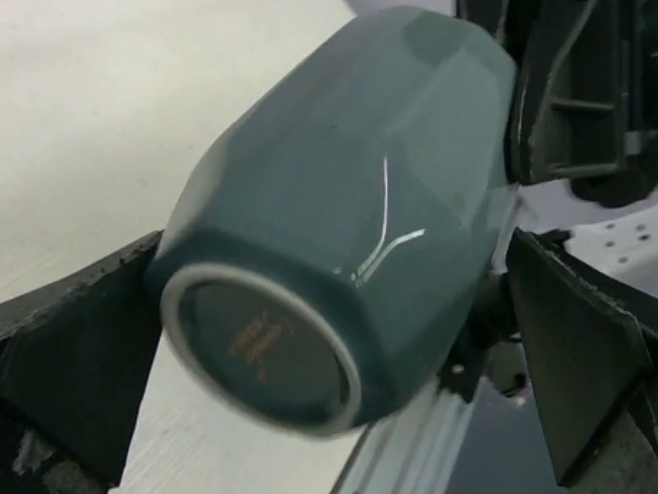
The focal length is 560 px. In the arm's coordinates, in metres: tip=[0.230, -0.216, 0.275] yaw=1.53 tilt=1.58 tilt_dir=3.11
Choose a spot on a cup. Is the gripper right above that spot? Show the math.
Cup: at (359, 212)
Going straight down, the gripper lands at: (20, 475)
Gap right in the image ≈ -0.023 m (measured parallel to the ground, though from here the point appears right of the landing spot)
Gap up in the image ≈ -0.017 m (measured parallel to the ground, though from here the point appears above the landing spot)
Image right, in the arm's axes = (cos(yaw), sin(yaw)) = (cos(1.53), sin(1.53)) = (0.041, 0.999)
Image up, in the arm's axes = (-sin(yaw), cos(yaw)) = (-0.999, 0.041)
Move = gap right × image right + gap up × image up = -0.023 × (0.041, 0.999) + (-0.017) × (-0.999, 0.041) = (0.016, -0.024) m
Target = tip + move = (0.230, -0.216) + (0.016, -0.024) = (0.246, -0.240) m
Length of the move = √(0.016² + (-0.024)²) = 0.029 m
Lined up (within 0.02 m)? 0.029 ≥ 0.02, so no
